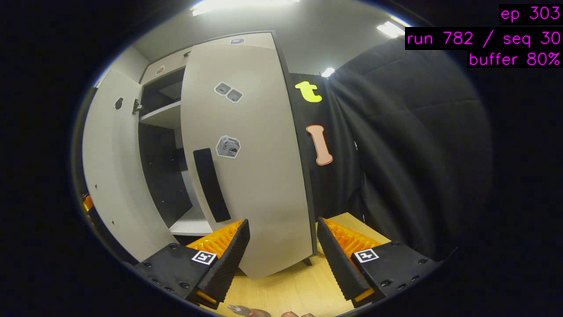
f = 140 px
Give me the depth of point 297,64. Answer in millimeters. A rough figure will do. 1128 mm.
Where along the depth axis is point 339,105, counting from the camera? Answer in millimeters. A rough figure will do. About 1019 mm from the camera.
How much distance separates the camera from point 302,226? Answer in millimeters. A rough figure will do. 365 mm, roughly.
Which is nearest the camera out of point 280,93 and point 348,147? That's point 280,93.
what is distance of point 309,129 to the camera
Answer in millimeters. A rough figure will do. I'd estimate 905 mm.
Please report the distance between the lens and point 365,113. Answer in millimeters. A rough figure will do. Estimated at 803 mm.
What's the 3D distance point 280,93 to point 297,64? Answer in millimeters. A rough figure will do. The distance is about 1258 mm.
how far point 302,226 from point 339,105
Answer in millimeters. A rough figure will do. Roughly 1072 mm in a straight line.
